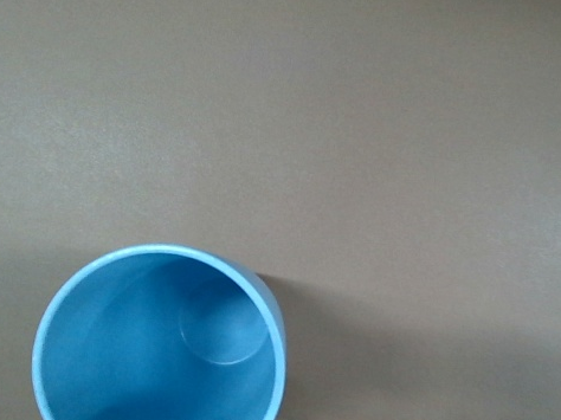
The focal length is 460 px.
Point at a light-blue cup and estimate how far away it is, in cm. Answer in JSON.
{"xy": [161, 342], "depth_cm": 22.0}
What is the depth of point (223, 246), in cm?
24.3
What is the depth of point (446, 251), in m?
0.25
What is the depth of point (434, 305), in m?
0.25
